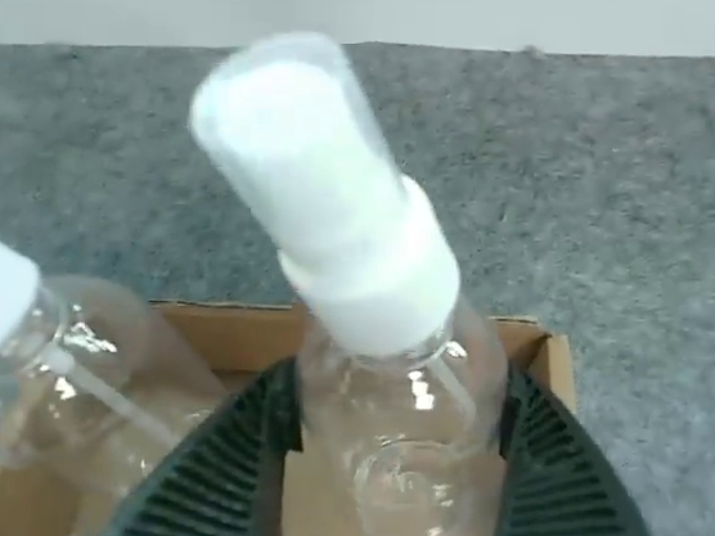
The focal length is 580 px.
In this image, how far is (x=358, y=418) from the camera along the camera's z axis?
10.0cm

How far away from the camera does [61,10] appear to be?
0.982ft

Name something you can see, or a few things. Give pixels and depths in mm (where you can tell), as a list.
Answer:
- cardboard box [539, 338]: 159 mm
- clear bottle [401, 464]
- capped bottle [392, 392]: 95 mm

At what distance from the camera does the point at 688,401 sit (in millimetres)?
181

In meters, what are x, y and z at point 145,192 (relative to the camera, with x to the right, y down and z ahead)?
(-0.091, -0.033, 0.256)

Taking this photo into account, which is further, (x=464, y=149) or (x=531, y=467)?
(x=464, y=149)

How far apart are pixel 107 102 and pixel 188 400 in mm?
200

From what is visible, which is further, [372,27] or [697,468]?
[372,27]

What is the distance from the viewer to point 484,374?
0.338 feet

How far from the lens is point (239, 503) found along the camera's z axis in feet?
0.28

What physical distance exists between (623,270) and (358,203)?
0.558ft

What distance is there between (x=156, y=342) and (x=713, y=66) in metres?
0.26

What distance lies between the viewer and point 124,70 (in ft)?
0.98

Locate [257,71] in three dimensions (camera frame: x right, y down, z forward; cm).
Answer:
(-1.1, -2.1, 6.3)

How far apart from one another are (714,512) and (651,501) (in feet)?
0.06

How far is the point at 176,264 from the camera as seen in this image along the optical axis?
23.5cm

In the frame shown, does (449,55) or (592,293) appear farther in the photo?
(449,55)

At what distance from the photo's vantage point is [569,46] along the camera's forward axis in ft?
0.86
